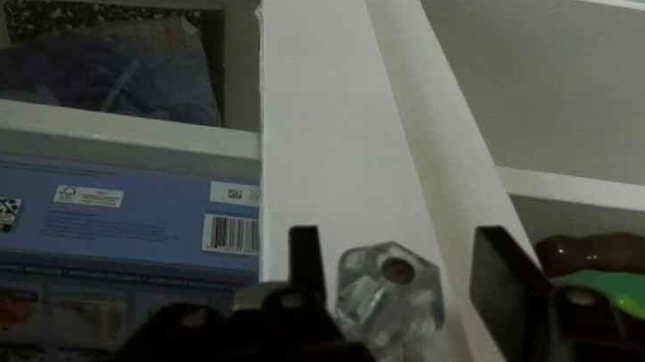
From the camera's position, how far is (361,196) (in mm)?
228

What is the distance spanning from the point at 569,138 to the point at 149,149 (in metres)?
0.51

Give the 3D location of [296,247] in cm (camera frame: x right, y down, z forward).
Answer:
(-0.6, 1.6, 15.5)

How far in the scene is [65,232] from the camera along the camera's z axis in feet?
0.88

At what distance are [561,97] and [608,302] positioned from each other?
1.836ft

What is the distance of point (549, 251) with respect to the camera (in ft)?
1.20

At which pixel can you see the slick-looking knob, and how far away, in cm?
[391,291], 17.4 cm

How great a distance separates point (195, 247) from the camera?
0.907 feet

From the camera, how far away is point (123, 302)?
0.911 ft

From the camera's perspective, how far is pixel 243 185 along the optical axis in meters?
0.31

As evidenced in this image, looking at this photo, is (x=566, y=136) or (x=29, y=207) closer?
(x=29, y=207)

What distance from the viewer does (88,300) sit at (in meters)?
0.28

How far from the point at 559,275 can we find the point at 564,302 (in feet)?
0.81

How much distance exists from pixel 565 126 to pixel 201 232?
497 millimetres

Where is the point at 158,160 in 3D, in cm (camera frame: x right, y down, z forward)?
(-7.9, -1.0, 30.9)

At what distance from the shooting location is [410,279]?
0.18m

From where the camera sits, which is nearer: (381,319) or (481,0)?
(381,319)

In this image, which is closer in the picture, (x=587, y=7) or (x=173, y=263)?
(x=173, y=263)
